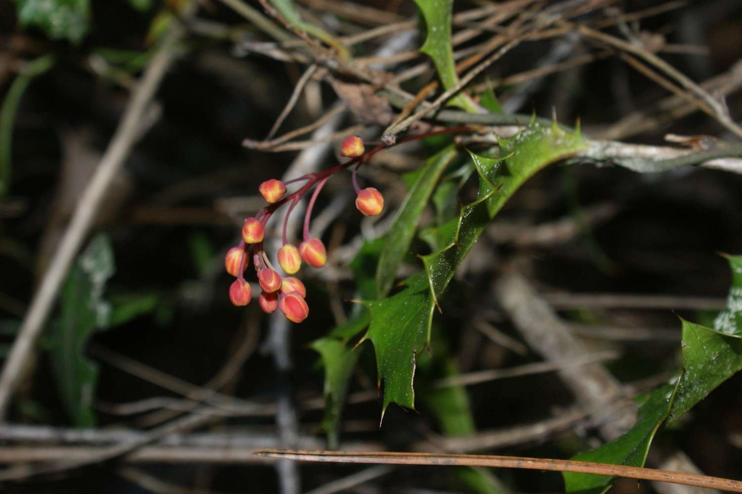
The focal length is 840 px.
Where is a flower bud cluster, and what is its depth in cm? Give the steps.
Location: (289, 253)
Endpoints: (242, 305), (362, 140)
Size in the image = √((362 - 242)² + (305 - 140)²) = 204 px
Actual size ≈ 4.4 cm
Distance from the camera = focal length · actual size / size in the image = 840 · 4.4 / 204 = 18.1 cm
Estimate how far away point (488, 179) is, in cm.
16.9
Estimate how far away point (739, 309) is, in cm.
18.2
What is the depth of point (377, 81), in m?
0.197
